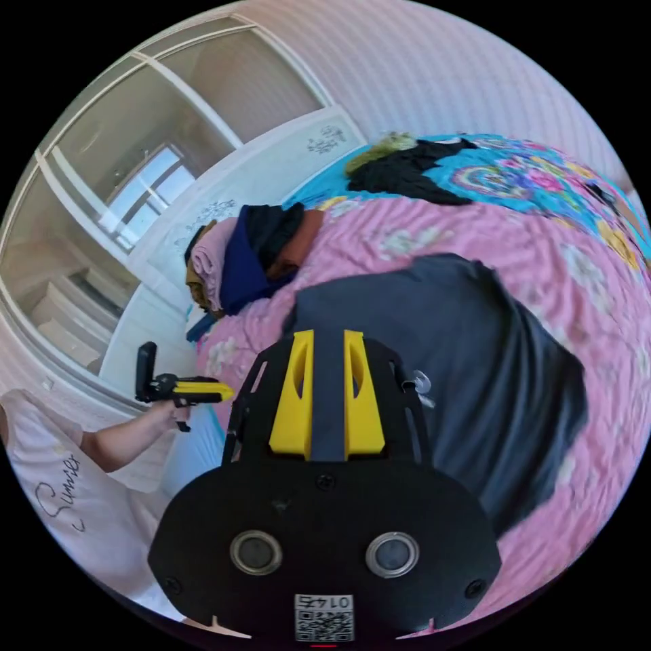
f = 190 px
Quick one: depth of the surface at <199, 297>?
47.3 centimetres.
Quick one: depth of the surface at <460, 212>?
30.8 centimetres.
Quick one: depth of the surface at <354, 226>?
46.7 centimetres.
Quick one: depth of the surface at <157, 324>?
90.0 centimetres.
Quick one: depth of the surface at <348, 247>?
42.4 centimetres.
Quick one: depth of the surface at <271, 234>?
46.0 centimetres.
